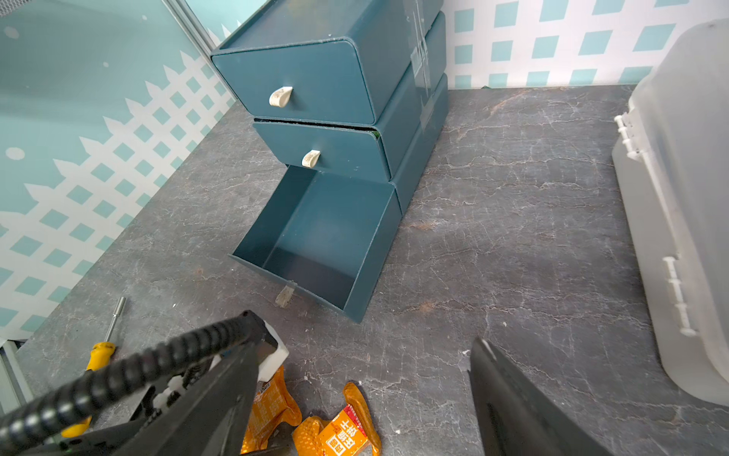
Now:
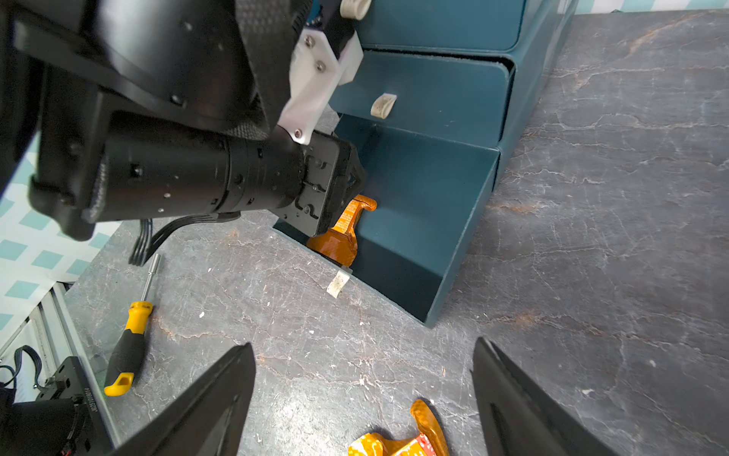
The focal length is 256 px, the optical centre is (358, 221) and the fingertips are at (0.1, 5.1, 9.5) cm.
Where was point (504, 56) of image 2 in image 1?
[371, 127]
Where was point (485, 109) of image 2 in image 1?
[371, 159]
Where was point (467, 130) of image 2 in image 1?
[368, 172]
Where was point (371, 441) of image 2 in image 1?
[311, 422]
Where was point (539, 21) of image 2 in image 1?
[395, 103]
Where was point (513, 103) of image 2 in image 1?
[393, 154]
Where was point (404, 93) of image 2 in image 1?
[324, 150]
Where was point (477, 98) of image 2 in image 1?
[366, 152]
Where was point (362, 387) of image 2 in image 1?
[306, 382]
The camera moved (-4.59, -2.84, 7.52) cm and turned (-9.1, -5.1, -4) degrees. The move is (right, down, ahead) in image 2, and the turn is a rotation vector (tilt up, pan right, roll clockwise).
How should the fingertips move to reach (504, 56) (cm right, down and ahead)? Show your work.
Match in image 1: (371, 127)
Lens distortion: small
With the camera's turn undone = (371, 127) rotated by (9.1, 5.1, 4) degrees = (405, 78)
Parallax in x = 405 − 504 = -99 px
Pixels from centre = 405 − 358 = 47 px
Depth = (focal length × move right − pixels from centre × move ahead) ÷ parallax = (256 × (-4.59) − 47 × 7.52) ÷ (-99) = (-1175.04 − 353.44) ÷ (-99) = -1528.48 ÷ (-99) = 15.4 cm
Right of the camera ≈ 8.8 cm
Down from the camera ≈ -9.2 cm
From the fingertips = (right, down, depth) − fingertips = (8.8, -9.2, 15.4) − (0.1, 5.1, 9.5) = (8.7, -14.3, 5.9) cm
Is that point where the fingertips would close? no
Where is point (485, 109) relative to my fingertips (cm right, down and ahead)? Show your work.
Match in image 1: (371, 159)
Lens distortion: small
With the camera's turn undone = (371, 159) rotated by (9.1, 5.1, 4) degrees = (401, 115)
Parallax in x = 401 − 485 = -84 px
Pixels from centre = 401 − 358 = 43 px
Depth = (focal length × move right − pixels from centre × move ahead) ÷ parallax = (256 × (-4.59) − 43 × 7.52) ÷ (-84) = (-1175.04 − 323.36) ÷ (-84) = -1498.4 ÷ (-84) = 17.8 cm
Right of the camera ≈ 8.9 cm
Down from the camera ≈ -7.3 cm
From the fingertips = (right, down, depth) − fingertips = (8.9, -7.3, 17.8) − (0.1, 5.1, 9.5) = (8.8, -12.4, 8.3) cm
Is that point where the fingertips would close? no
